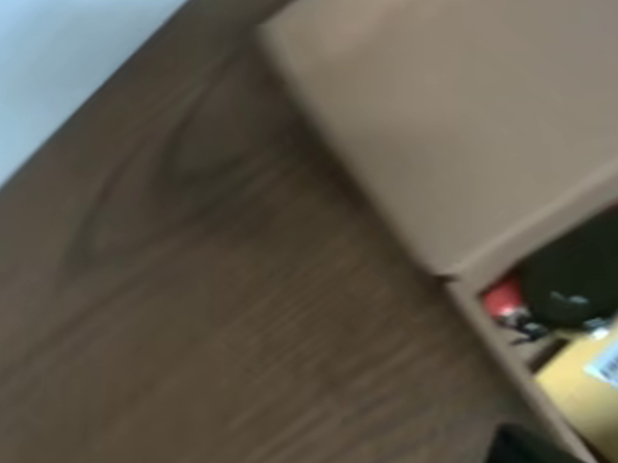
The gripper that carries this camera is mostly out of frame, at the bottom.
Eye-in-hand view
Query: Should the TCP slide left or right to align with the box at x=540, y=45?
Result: Right.
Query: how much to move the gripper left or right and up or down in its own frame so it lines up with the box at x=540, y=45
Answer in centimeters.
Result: Right by 13.7 centimeters, up by 3.3 centimeters.
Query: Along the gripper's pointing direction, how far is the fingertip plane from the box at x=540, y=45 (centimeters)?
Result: 20.3 centimeters.
